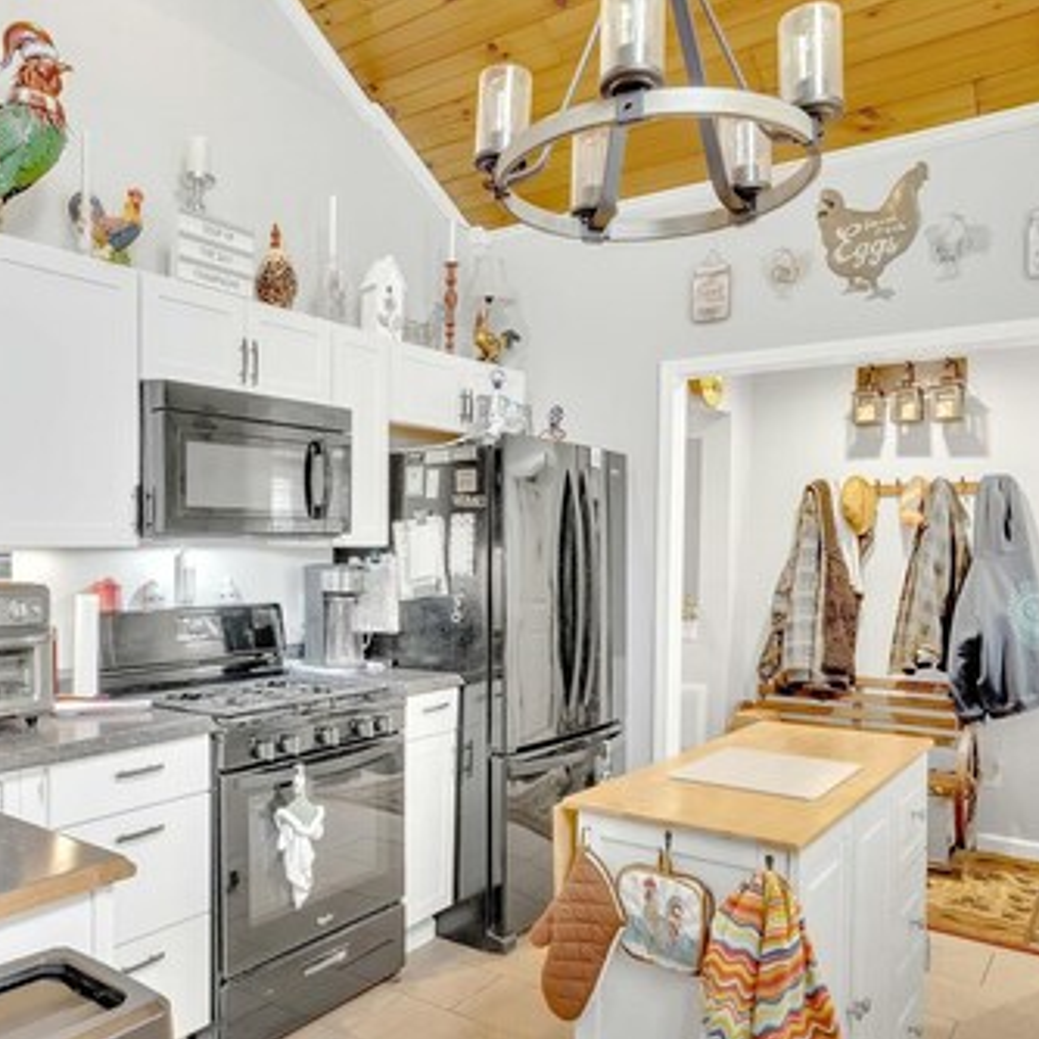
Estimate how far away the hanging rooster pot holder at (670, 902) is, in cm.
171.8
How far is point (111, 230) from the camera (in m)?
2.807
